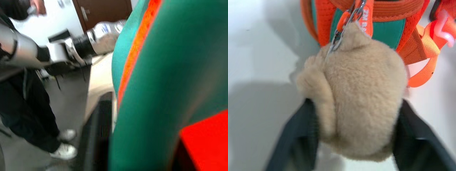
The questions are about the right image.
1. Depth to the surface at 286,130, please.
Approximately 64 mm.
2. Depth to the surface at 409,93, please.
Approximately 173 mm.
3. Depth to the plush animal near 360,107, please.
Approximately 66 mm.
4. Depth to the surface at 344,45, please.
Approximately 79 mm.
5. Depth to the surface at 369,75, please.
Approximately 69 mm.
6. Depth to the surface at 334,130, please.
Approximately 73 mm.
